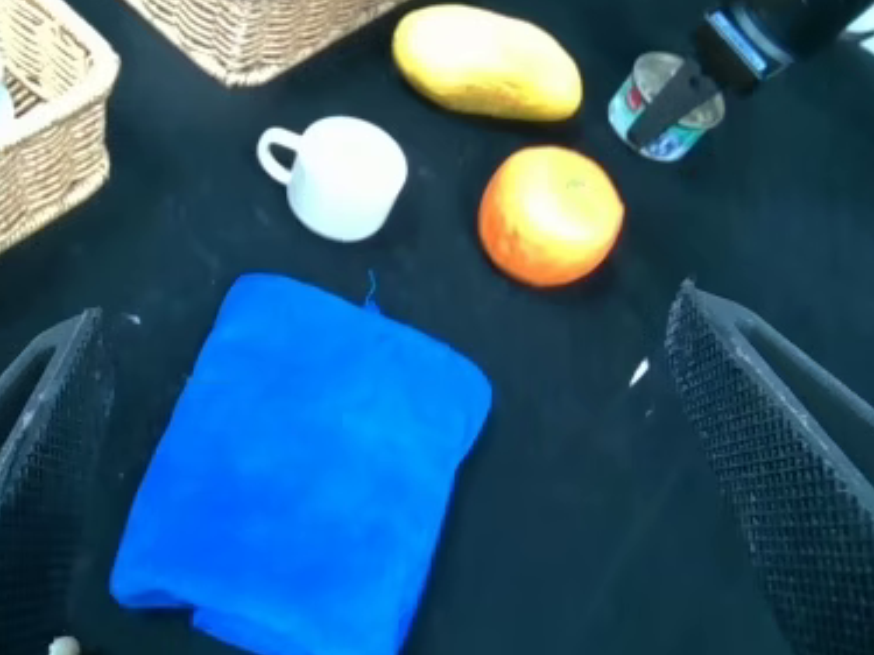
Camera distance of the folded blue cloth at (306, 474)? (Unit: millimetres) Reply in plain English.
In camera coordinates, the folded blue cloth at (306, 474) has a depth of 289 mm.

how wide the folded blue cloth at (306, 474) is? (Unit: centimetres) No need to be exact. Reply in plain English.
The span of the folded blue cloth at (306, 474) from edge to edge is 12 cm.

